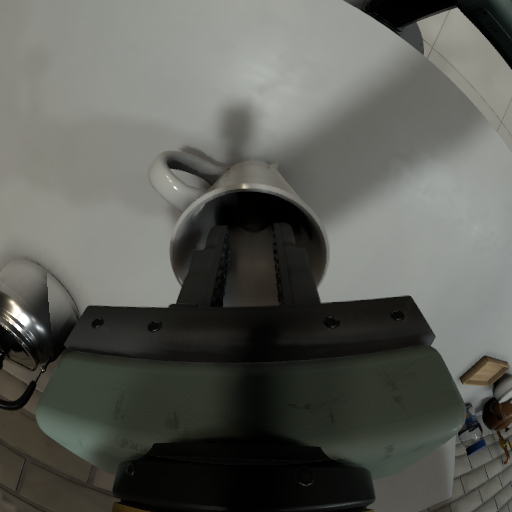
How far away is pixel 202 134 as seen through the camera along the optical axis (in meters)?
0.21

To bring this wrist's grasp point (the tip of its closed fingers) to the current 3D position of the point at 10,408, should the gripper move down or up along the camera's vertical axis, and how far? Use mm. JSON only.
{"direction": "down", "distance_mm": 191}

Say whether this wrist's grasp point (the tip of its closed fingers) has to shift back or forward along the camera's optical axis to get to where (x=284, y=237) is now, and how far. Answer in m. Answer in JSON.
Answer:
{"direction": "back", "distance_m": 0.023}

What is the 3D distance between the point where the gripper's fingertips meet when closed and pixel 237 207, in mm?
84

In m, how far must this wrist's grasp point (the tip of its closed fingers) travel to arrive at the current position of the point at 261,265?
0.04

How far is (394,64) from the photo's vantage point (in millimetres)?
170

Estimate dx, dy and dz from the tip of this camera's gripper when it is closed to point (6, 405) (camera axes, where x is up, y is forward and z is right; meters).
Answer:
(-0.187, 0.014, -0.290)

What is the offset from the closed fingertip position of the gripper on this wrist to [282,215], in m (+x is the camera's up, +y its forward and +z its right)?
(0.024, 0.065, 0.026)

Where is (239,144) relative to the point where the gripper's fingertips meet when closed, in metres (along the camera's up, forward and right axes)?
(0.085, 0.052, -0.011)

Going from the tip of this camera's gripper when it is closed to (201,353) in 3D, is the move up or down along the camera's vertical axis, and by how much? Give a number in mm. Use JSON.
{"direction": "down", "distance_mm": 36}

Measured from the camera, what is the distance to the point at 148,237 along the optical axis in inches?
10.37

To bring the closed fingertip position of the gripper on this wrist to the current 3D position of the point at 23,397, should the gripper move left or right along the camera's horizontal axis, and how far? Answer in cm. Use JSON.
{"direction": "left", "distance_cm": 27.9}

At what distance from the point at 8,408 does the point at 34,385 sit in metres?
0.05

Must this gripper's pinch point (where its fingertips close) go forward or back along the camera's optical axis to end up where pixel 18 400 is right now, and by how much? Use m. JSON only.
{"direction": "forward", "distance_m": 0.031}

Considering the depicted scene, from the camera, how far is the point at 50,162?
0.21 meters

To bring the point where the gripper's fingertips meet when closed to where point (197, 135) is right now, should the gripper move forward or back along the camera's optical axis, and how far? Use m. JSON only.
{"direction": "forward", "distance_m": 0.047}

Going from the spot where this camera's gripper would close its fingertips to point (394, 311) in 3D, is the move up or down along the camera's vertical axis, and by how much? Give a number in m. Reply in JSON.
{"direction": "down", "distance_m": 0.027}

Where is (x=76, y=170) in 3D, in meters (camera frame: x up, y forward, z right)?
(0.088, 0.221, -0.184)
